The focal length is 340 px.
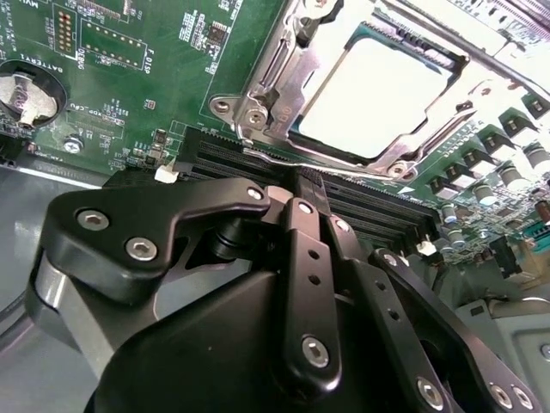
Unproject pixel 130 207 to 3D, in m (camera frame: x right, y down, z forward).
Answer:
(-0.034, 0.001, 0.080)

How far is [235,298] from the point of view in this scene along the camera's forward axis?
0.075m

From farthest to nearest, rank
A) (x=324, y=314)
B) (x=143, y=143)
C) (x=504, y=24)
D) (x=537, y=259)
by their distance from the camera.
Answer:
1. (x=537, y=259)
2. (x=143, y=143)
3. (x=504, y=24)
4. (x=324, y=314)

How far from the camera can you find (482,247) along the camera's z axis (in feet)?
0.722

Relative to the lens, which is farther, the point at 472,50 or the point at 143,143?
the point at 143,143

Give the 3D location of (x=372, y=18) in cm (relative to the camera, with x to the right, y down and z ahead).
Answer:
(2.9, -5.5, 10.0)

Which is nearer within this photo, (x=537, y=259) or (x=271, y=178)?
(x=271, y=178)

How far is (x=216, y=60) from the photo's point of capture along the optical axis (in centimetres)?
11.4

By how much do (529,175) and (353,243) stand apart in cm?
10.6

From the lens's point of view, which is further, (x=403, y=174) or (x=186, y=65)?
(x=403, y=174)

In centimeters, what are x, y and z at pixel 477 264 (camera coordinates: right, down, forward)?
(14.1, 4.2, 23.4)

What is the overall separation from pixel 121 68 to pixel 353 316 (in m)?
0.109

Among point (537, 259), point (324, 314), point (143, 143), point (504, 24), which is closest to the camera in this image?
point (324, 314)

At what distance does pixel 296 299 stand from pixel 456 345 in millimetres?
50

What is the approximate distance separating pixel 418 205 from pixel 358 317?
0.112 m

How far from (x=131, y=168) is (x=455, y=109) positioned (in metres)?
0.136

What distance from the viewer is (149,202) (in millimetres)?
84

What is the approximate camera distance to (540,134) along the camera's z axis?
139 millimetres

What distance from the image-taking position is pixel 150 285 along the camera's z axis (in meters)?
0.070

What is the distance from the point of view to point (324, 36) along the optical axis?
0.100 metres

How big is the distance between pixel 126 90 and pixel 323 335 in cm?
10.8

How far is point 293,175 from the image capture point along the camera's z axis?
148 millimetres

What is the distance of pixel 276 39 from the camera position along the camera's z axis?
103 mm
